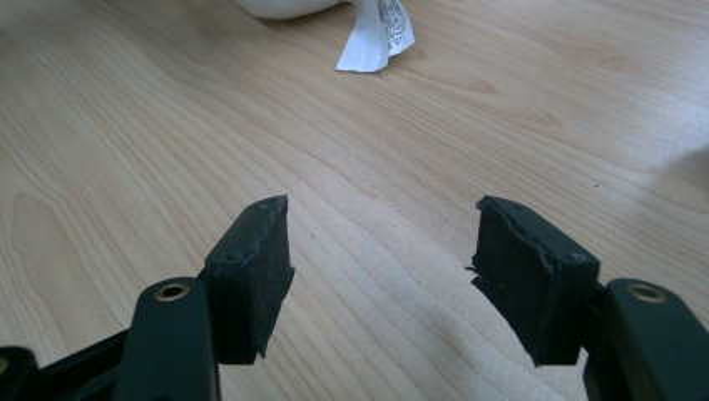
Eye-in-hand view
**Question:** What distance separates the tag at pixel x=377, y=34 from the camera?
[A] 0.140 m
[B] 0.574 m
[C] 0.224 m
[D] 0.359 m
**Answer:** [C] 0.224 m

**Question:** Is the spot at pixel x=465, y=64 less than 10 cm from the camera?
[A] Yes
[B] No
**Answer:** [B] No

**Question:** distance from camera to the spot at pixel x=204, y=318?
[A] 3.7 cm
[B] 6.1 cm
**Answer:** [B] 6.1 cm

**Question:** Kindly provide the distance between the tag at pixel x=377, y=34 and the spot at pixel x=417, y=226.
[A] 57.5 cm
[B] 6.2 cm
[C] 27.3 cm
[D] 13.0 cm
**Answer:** [D] 13.0 cm

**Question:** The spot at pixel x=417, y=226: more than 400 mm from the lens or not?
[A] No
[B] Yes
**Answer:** [A] No

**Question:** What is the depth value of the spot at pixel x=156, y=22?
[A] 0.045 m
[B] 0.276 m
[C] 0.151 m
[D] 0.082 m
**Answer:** [B] 0.276 m

